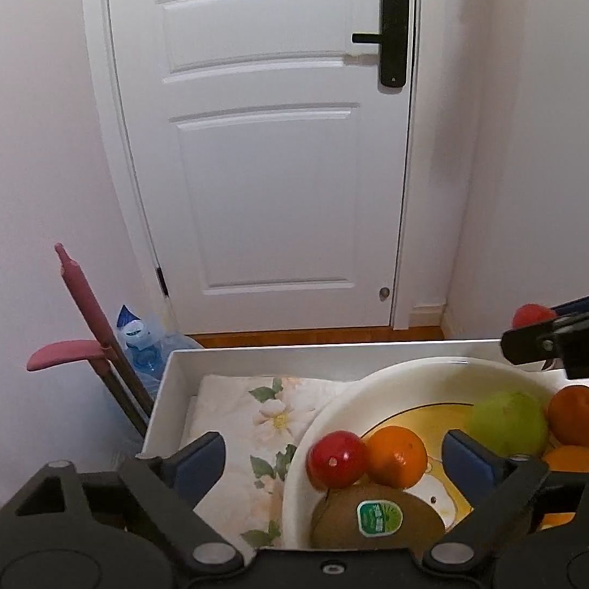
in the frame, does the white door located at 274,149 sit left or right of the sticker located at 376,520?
left

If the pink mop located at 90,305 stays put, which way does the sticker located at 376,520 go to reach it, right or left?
left

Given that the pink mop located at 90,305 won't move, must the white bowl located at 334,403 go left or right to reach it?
left

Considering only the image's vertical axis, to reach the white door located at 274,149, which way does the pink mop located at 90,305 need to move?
up

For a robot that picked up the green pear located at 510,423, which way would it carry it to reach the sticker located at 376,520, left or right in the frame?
left

